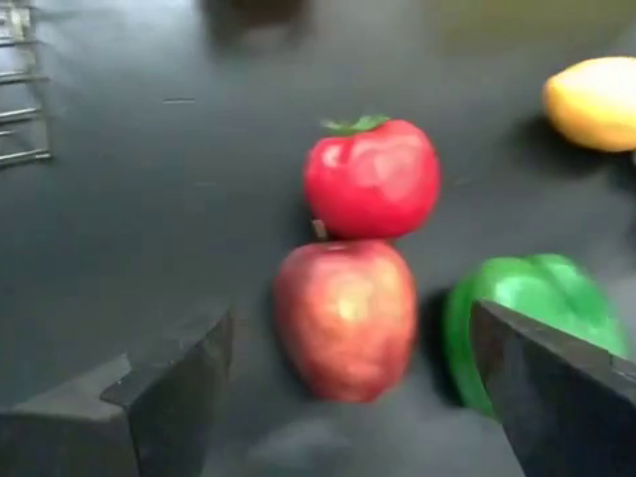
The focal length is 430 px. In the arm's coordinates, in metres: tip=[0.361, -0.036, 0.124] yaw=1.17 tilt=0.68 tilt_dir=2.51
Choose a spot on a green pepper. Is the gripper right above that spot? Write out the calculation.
Green pepper: at (539, 285)
Going straight down, the gripper lands at: (307, 342)
Gap right in the picture: about 0.106 m
Gap up in the picture: about 0.026 m
Picture right, in the arm's axes = (cos(yaw), sin(yaw)) = (cos(1.17), sin(1.17)) = (0.390, 0.921)
Picture up, in the arm's axes = (-sin(yaw), cos(yaw)) = (-0.921, 0.390)
Move = gap right * picture right + gap up * picture up = 0.106 * (0.390, 0.921) + 0.026 * (-0.921, 0.390) = (0.017, 0.108) m
New position = tip + move = (0.361, -0.036) + (0.017, 0.108) = (0.378, 0.072) m
Distance to move = sqrt(0.017^2 + 0.108^2) = 0.109 m
Lined up (within 0.02 m)? 0.109 >= 0.02, so no
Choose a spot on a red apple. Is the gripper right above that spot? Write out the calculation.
Red apple: at (345, 282)
Going straight down, the gripper lands at: (307, 342)
Gap right in the picture: about 0.014 m
Gap up in the picture: about 0.023 m
Picture right, in the arm's axes = (cos(yaw), sin(yaw)) = (cos(1.17), sin(1.17)) = (0.390, 0.921)
Picture up, in the arm's axes = (-sin(yaw), cos(yaw)) = (-0.921, 0.390)
Move = gap right * picture right + gap up * picture up = 0.014 * (0.390, 0.921) + 0.023 * (-0.921, 0.390) = (-0.016, 0.022) m
New position = tip + move = (0.361, -0.036) + (-0.016, 0.022) = (0.345, -0.014) m
Distance to move = sqrt((-0.016)^2 + 0.022^2) = 0.027 m
Lined up (within 0.02 m)? 0.027 >= 0.02, so no
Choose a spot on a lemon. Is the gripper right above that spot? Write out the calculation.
Lemon: at (612, 98)
Going straight down, the gripper lands at: (307, 342)
Gap right in the picture: about 0.191 m
Gap up in the picture: about 0.151 m
Picture right, in the arm's axes = (cos(yaw), sin(yaw)) = (cos(1.17), sin(1.17)) = (0.390, 0.921)
Picture up, in the arm's axes = (-sin(yaw), cos(yaw)) = (-0.921, 0.390)
Move = gap right * picture right + gap up * picture up = 0.191 * (0.390, 0.921) + 0.151 * (-0.921, 0.390) = (-0.065, 0.235) m
New position = tip + move = (0.361, -0.036) + (-0.065, 0.235) = (0.296, 0.199) m
Distance to move = sqrt((-0.065)^2 + 0.235^2) = 0.244 m
Lined up (within 0.02 m)? 0.244 >= 0.02, so no
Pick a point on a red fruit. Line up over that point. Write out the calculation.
Red fruit: at (371, 167)
Going straight down, the gripper lands at: (307, 342)
Gap right in the picture: about 0.028 m
Gap up in the picture: about 0.079 m
Picture right, in the arm's axes = (cos(yaw), sin(yaw)) = (cos(1.17), sin(1.17)) = (0.390, 0.921)
Picture up, in the arm's axes = (-sin(yaw), cos(yaw)) = (-0.921, 0.390)
Move = gap right * picture right + gap up * picture up = 0.028 * (0.390, 0.921) + 0.079 * (-0.921, 0.390) = (-0.062, 0.057) m
New position = tip + move = (0.361, -0.036) + (-0.062, 0.057) = (0.299, 0.021) m
Distance to move = sqrt((-0.062)^2 + 0.057^2) = 0.084 m
Lined up already (within 0.02 m)? 0.084 >= 0.02, so no
